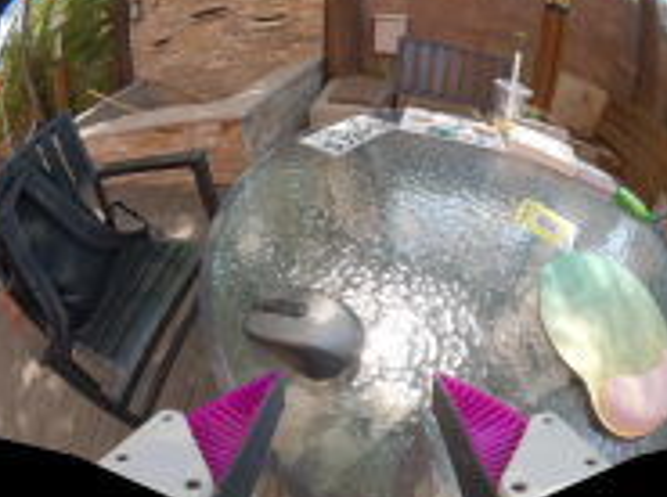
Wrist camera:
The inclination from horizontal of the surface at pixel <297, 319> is 8°.
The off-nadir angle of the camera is 47°.
